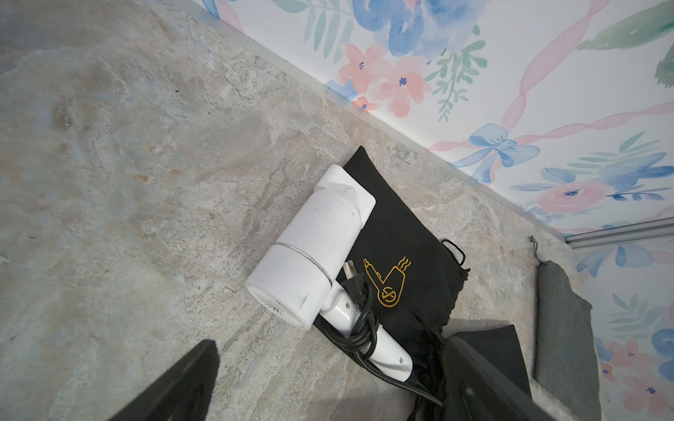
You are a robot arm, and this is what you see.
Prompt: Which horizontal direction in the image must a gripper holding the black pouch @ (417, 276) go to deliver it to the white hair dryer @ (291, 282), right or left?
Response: left

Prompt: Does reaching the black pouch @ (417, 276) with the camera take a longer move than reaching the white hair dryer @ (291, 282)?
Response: yes

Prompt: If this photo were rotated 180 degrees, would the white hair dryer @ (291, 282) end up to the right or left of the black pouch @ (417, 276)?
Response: right

